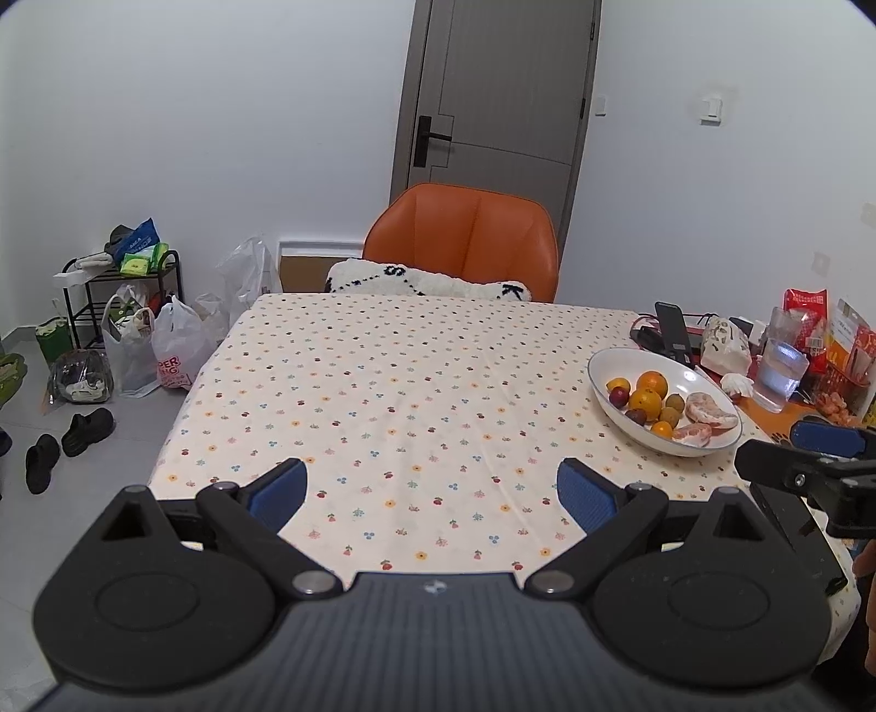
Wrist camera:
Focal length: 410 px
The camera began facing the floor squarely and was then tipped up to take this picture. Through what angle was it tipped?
61 deg.
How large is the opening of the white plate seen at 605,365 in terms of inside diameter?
19.3 cm.
